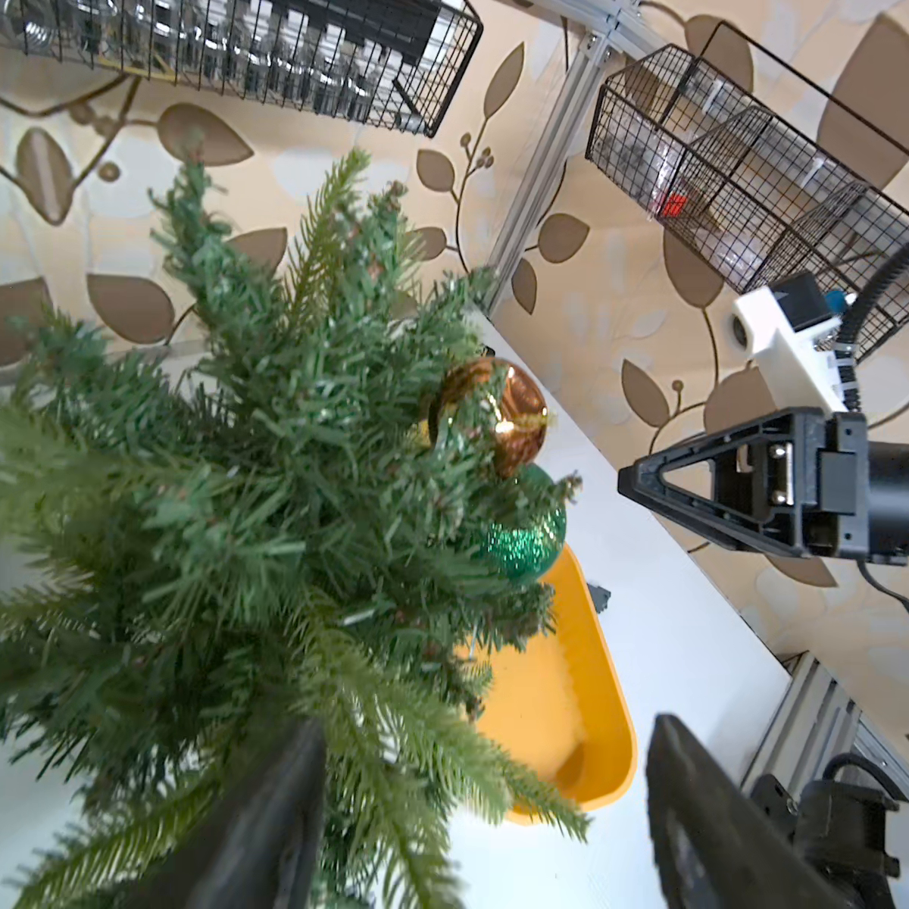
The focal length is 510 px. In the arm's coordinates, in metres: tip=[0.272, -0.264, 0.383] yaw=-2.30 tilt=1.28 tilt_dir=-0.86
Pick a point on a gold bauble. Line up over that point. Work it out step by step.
Gold bauble: at (522, 414)
Where the gripper would land: (380, 827)
Error right in the picture ≈ 0.019 m
Error up in the picture ≈ 0.111 m
Picture right, in the arm's axes = (cos(yaw), sin(yaw)) = (cos(-2.30), sin(-2.30)) = (-0.666, -0.746)
Picture up, in the arm's axes = (-sin(yaw), cos(yaw)) = (0.746, -0.666)
Move = error right × picture right + error up × picture up = 0.019 × (-0.666, -0.746) + 0.111 × (0.746, -0.666) = (0.070, -0.088) m
New position = tip + move = (0.272, -0.264) + (0.070, -0.088) = (0.342, -0.352) m
Length of the move = √(0.070² + (-0.088)²) = 0.112 m
Lined up to begin with (within 0.02 m)? 0.112 ≥ 0.02, so no
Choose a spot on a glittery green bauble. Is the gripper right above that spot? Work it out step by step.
Glittery green bauble: at (522, 547)
Where the gripper would land: (380, 827)
Error right in the picture ≈ 0.037 m
Error up in the picture ≈ 0.084 m
Picture right, in the arm's axes = (cos(yaw), sin(yaw)) = (cos(-2.30), sin(-2.30)) = (-0.666, -0.746)
Picture up, in the arm's axes = (-sin(yaw), cos(yaw)) = (0.746, -0.666)
Move = error right × picture right + error up × picture up = 0.037 × (-0.666, -0.746) + 0.084 × (0.746, -0.666) = (0.038, -0.084) m
New position = tip + move = (0.272, -0.264) + (0.038, -0.084) = (0.310, -0.348) m
Length of the move = √(0.038² + (-0.084)²) = 0.092 m
Lined up (within 0.02 m)? 0.092 ≥ 0.02, so no
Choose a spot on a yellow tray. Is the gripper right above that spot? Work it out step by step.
Yellow tray: at (557, 717)
Where the gripper would land: (380, 827)
Error right in the picture ≈ 0.231 m
Error up in the picture ≈ 0.149 m
Picture right, in the arm's axes = (cos(yaw), sin(yaw)) = (cos(-2.30), sin(-2.30)) = (-0.666, -0.746)
Picture up, in the arm's axes = (-sin(yaw), cos(yaw)) = (0.746, -0.666)
Move = error right × picture right + error up × picture up = 0.231 × (-0.666, -0.746) + 0.149 × (0.746, -0.666) = (-0.043, -0.272) m
New position = tip + move = (0.272, -0.264) + (-0.043, -0.272) = (0.229, -0.536) m
Length of the move = √((-0.043)² + (-0.272)²) = 0.275 m
Lined up (within 0.02 m)? 0.275 ≥ 0.02, so no
